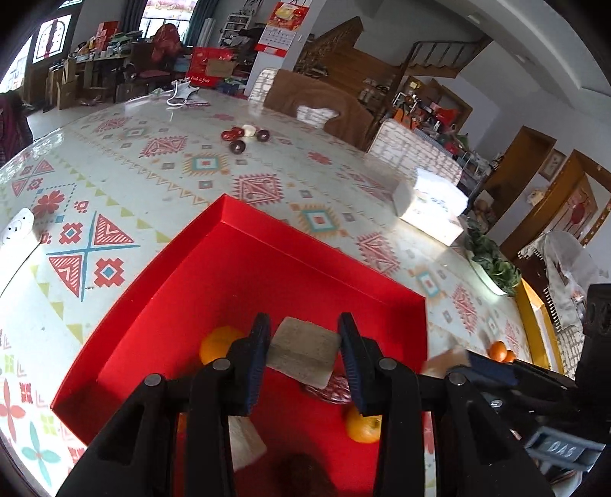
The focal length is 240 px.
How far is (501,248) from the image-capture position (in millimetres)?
2153

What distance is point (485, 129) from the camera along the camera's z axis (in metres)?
3.088

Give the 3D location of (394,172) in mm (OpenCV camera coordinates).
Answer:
(253, -238, 597)

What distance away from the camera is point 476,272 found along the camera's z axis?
0.412m

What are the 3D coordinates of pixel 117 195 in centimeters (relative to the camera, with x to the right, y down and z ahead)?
(-21.5, -7.2, 20.0)

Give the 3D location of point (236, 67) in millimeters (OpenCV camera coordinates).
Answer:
(-740, -2065, 1845)

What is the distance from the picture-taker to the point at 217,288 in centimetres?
18.1

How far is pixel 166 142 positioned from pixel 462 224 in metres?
0.718

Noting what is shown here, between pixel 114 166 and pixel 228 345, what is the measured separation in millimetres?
293

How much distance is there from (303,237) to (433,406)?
17.6 cm

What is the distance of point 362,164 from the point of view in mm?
527

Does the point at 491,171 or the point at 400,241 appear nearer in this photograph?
the point at 400,241

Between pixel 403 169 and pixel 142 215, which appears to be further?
pixel 403 169

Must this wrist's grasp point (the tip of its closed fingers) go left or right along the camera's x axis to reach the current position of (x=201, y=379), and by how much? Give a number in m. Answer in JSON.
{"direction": "left", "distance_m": 0.036}

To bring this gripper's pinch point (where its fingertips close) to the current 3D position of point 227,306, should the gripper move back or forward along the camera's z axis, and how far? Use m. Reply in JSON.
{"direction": "forward", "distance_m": 0.045}

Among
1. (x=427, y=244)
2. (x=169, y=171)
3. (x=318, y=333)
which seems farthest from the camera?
(x=427, y=244)

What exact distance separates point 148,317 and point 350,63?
14.488 feet

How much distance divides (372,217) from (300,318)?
233mm

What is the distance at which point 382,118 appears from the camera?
2239 mm

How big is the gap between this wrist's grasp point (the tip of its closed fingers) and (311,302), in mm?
78

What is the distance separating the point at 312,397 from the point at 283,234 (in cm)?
14.4

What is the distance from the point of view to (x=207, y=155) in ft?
1.022

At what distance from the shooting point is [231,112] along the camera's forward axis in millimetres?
481

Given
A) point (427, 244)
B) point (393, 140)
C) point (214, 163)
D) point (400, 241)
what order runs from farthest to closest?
point (393, 140), point (427, 244), point (400, 241), point (214, 163)

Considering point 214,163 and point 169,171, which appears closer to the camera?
point 169,171

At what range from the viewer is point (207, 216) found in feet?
0.641

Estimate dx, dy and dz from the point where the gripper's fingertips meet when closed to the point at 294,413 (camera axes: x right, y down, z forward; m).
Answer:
(-0.007, 0.074, 0.008)
